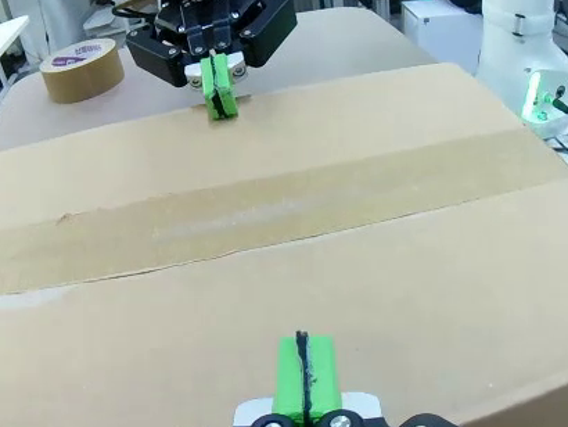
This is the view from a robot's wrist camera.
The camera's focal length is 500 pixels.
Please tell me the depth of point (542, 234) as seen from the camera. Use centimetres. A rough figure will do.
Close to 21 cm.
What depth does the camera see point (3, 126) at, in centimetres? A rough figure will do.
I'd say 60 cm.
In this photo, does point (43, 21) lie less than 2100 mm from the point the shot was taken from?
no
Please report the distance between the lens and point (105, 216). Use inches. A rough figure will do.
Maybe 10 in.
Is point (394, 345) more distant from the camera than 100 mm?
yes
